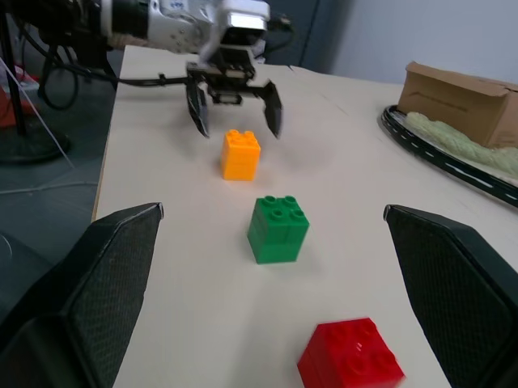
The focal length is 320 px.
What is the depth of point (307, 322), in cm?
18.3
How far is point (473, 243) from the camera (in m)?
0.067
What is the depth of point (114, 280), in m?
0.067
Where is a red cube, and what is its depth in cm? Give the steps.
Position in the image: (348, 355)
Edges: (304, 353), (391, 353)
Size in the image = 391 - 304 = 87 px
Actual size: about 3.9 cm
Distance = focal length * actual size / size in the image = 320 * 3.9 / 87 = 14.3 cm
